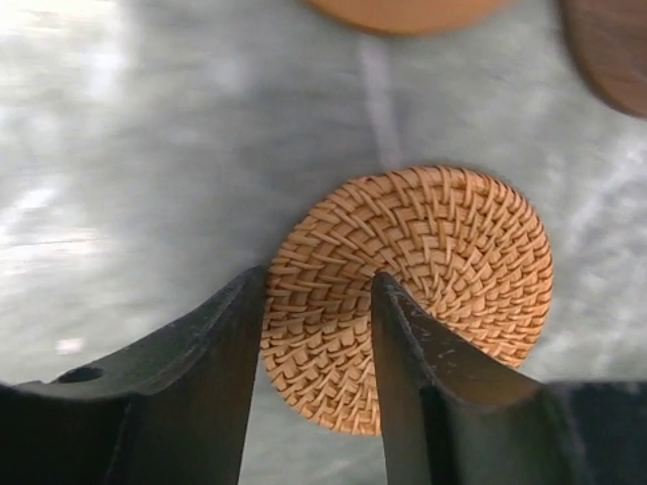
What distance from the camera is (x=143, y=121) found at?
0.128 meters

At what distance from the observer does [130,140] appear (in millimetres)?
129

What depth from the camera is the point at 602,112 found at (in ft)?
0.519

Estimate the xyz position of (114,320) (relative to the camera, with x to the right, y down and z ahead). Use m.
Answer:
(-0.059, 0.022, 0.148)

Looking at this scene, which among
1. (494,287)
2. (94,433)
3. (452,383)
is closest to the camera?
(94,433)

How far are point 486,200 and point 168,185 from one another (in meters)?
0.092

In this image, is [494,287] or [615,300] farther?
[615,300]

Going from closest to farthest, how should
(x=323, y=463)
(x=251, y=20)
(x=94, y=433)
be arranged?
(x=94, y=433) → (x=251, y=20) → (x=323, y=463)

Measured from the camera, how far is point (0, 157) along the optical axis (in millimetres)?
124

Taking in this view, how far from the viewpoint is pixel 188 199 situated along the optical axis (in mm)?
139

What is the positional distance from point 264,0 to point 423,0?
0.127 ft

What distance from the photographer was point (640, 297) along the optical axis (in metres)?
0.196

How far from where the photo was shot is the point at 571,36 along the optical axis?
14.0cm

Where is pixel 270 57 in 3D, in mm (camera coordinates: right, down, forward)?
(-13, -46, 129)

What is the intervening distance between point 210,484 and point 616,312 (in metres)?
0.167

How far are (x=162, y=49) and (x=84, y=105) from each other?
23 millimetres

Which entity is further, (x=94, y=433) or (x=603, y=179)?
(x=603, y=179)

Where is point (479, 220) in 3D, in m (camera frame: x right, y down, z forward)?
(0.047, -0.007, 0.157)

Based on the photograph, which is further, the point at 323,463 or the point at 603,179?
the point at 323,463

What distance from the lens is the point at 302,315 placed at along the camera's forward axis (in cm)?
15.7

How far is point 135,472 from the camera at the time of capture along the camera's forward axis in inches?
2.39

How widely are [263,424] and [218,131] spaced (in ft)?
0.326

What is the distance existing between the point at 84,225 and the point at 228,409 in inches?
2.51
